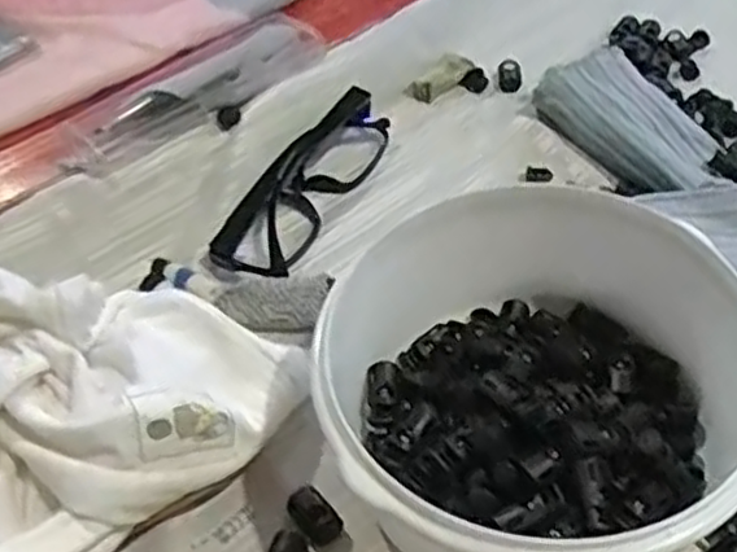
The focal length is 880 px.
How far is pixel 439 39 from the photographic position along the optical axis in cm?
56.1

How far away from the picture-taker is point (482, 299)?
15.63 inches

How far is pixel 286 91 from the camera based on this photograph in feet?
1.72

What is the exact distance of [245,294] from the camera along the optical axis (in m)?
0.42

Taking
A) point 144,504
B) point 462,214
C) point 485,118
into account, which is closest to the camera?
point 144,504

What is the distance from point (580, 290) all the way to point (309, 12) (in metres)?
0.32

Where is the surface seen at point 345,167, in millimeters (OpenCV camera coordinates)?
(-12, -61, 501)

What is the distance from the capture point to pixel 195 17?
0.62 metres

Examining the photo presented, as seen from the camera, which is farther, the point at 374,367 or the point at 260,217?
the point at 260,217

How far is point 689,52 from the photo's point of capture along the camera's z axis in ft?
1.77

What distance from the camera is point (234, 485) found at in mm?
363

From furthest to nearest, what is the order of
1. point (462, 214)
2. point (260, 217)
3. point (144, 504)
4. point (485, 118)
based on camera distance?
point (485, 118)
point (260, 217)
point (462, 214)
point (144, 504)

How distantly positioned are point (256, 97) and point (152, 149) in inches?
2.75

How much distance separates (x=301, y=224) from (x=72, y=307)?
135 millimetres

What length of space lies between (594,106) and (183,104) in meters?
0.23

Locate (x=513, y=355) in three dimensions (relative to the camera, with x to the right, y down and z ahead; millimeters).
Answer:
(60, 33, 360)

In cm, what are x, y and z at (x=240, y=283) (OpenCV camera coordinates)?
(-6.0, 0.4, 42.8)

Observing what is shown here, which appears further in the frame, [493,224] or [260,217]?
[260,217]

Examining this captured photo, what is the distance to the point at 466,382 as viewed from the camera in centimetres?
35.4

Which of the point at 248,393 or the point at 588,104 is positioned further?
the point at 588,104

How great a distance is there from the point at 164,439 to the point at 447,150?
248mm

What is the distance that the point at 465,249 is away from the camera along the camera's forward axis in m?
0.37

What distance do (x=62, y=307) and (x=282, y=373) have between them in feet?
0.30
